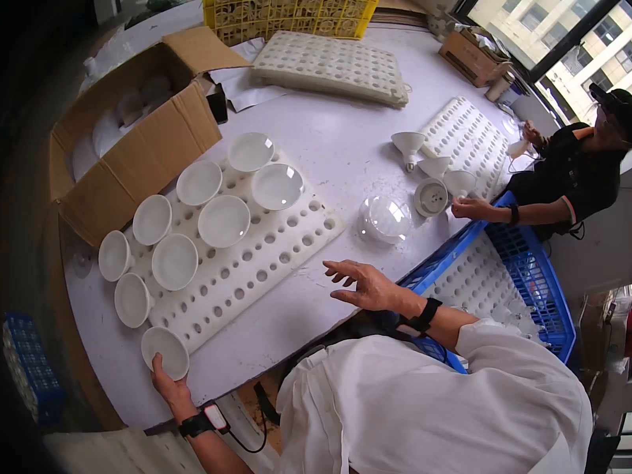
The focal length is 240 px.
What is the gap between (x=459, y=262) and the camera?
0.801 meters

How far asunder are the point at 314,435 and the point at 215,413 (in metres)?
0.254

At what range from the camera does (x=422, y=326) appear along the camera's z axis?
1.210 ft

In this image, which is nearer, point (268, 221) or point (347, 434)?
point (347, 434)

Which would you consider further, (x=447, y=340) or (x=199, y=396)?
(x=199, y=396)

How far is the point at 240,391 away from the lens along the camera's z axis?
0.990 m

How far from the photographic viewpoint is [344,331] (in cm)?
54.2

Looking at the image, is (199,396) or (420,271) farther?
(420,271)

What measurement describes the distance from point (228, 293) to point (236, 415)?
798 millimetres

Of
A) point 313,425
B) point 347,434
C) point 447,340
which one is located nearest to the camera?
point 347,434

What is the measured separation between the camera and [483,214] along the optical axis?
0.564 metres

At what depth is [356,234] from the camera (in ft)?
2.126

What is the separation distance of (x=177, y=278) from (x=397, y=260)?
547 mm

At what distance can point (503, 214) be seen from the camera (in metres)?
0.525

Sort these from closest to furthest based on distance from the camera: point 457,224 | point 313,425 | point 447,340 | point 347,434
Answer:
point 347,434
point 313,425
point 447,340
point 457,224

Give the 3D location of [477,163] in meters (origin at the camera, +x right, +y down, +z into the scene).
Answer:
(0.622, -0.296, 0.766)

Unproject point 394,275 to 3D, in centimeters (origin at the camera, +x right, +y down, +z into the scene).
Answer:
(21.3, 10.5, 63.3)

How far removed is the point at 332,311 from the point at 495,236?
78.5 centimetres

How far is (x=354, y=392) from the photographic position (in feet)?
0.810

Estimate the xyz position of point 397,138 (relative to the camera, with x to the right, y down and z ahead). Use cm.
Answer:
(26.2, -32.9, 72.8)

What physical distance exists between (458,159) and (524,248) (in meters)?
0.463

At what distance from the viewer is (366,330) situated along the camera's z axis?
20.51 inches

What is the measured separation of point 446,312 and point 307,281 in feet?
1.110
